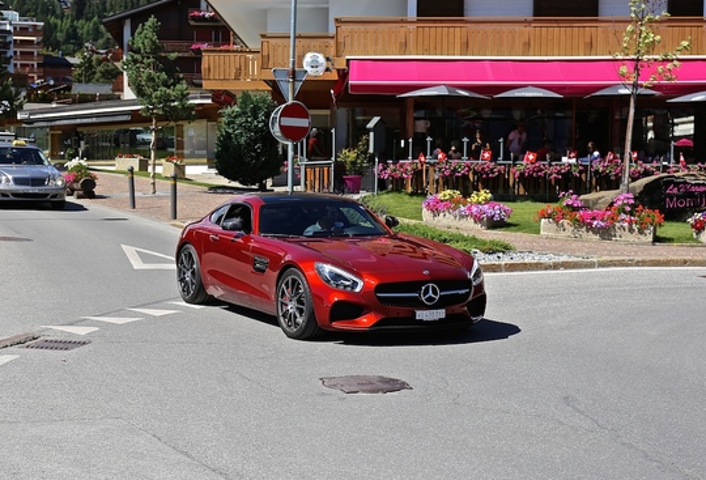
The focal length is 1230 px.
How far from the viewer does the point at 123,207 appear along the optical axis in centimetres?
3313

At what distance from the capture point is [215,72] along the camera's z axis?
139ft

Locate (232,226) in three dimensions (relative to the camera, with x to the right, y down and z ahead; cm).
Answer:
(-128, -14, 1302)

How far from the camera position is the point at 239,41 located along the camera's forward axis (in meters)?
56.9

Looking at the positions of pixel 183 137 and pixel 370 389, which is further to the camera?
pixel 183 137

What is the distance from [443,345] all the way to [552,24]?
25.2m

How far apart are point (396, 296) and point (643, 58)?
70.5ft

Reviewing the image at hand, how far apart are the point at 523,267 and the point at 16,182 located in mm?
16571

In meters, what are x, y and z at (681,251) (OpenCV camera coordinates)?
(5.80, 0.21, 21.81)

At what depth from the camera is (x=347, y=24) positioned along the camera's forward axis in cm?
3604

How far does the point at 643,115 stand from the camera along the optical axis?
37.0 metres

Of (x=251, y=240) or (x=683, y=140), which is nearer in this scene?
(x=251, y=240)

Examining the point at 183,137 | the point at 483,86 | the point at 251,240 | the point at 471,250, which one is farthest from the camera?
the point at 183,137

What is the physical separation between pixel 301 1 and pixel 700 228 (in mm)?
24508

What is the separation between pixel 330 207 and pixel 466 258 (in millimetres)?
1769

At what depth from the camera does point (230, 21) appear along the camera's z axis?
48376 millimetres

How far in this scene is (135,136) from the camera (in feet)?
232

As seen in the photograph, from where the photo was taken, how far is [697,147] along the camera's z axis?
118ft

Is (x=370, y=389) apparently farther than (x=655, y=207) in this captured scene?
No

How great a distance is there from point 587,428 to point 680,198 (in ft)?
64.5

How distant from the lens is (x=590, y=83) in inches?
1318

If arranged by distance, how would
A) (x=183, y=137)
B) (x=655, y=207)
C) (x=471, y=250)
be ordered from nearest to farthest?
1. (x=471, y=250)
2. (x=655, y=207)
3. (x=183, y=137)

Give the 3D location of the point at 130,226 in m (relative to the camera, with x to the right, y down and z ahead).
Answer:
(-4.85, -0.28, 26.68)
